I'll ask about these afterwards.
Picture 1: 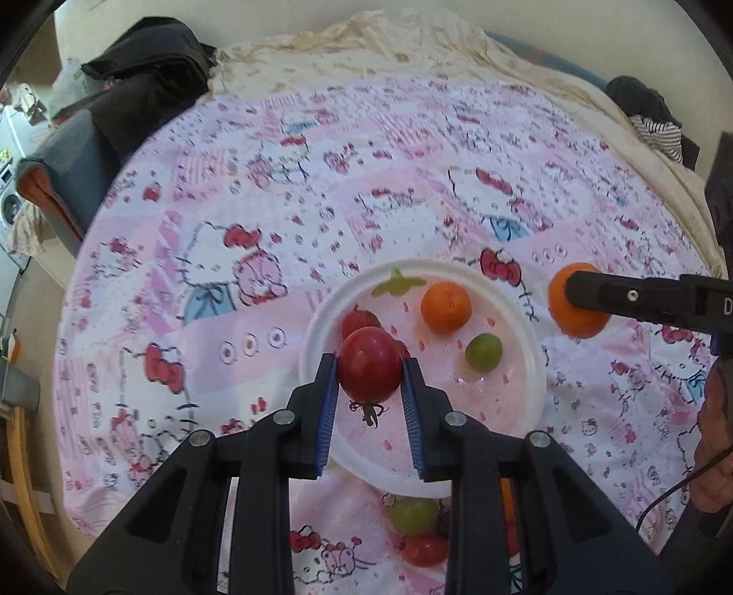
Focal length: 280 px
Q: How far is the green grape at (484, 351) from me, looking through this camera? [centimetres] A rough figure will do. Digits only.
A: 21
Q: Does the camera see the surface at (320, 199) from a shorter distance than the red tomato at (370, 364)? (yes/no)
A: no
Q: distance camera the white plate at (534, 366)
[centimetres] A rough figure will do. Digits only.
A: 21
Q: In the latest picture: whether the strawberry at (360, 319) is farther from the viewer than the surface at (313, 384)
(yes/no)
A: yes
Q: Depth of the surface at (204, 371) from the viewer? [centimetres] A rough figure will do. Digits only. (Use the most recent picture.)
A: 19
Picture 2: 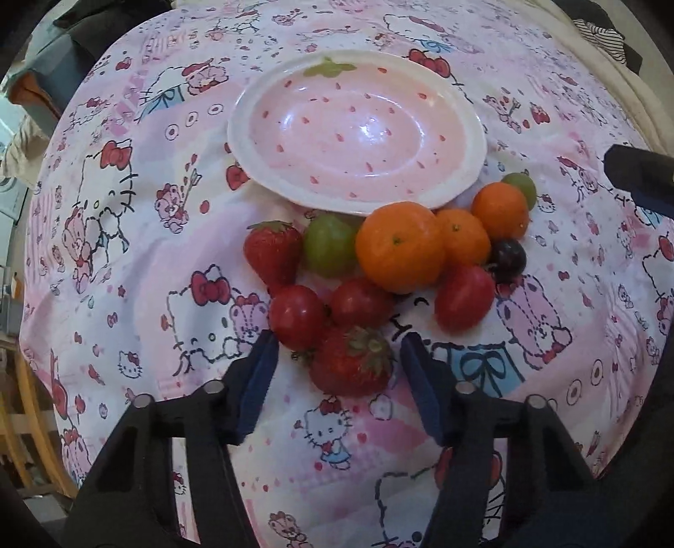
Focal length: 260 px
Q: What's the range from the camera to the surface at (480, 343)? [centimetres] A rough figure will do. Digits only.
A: 12
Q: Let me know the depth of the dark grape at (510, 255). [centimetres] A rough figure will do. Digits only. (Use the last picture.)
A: 13
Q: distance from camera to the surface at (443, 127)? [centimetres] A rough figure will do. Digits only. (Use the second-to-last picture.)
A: 42
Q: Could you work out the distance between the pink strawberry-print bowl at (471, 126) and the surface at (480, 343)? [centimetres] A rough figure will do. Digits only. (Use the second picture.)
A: 17
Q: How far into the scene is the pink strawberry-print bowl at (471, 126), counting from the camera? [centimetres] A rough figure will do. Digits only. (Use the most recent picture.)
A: 17
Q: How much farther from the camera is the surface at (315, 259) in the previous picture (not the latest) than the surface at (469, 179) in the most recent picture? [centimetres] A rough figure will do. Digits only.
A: 11
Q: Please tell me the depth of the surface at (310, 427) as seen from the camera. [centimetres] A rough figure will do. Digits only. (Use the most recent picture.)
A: 11
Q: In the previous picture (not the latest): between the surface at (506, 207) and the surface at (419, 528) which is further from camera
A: surface at (506, 207)
